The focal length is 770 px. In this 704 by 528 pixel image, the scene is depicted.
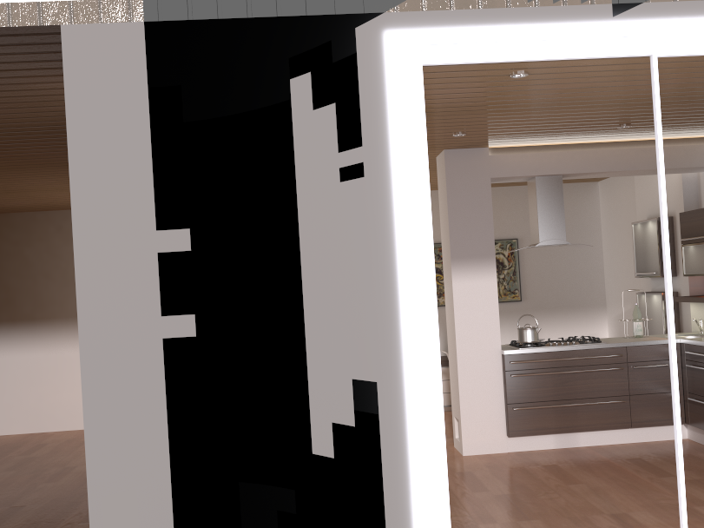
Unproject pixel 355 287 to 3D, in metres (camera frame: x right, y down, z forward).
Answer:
(0.02, 0.10, 3.26)

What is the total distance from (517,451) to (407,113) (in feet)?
14.2

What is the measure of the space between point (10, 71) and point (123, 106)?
0.98 m

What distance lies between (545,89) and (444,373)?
16.2 feet

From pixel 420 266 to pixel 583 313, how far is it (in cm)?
709

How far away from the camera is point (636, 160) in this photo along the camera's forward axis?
692cm

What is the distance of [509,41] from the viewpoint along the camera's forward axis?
336 cm

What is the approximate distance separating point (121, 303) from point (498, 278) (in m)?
7.15

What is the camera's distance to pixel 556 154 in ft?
22.6

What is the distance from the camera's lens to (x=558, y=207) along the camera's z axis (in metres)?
6.94

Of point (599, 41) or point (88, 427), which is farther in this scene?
point (599, 41)

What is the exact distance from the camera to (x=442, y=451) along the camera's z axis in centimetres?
329

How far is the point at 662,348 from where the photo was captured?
22.3 feet

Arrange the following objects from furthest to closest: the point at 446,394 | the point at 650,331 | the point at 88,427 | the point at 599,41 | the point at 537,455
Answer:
the point at 446,394, the point at 650,331, the point at 537,455, the point at 599,41, the point at 88,427

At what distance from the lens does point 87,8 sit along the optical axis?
323cm

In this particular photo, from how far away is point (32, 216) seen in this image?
944 cm

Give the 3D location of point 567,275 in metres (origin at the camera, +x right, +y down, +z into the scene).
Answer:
(2.75, 0.15, 9.84)

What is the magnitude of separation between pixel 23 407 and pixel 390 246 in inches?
299

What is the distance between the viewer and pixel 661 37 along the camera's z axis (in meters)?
3.41

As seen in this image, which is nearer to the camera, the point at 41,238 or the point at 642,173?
the point at 642,173

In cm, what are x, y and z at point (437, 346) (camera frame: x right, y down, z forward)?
(37, 36, 331)

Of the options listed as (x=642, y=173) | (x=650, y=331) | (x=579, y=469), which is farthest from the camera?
(x=650, y=331)

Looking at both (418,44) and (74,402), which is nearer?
(418,44)
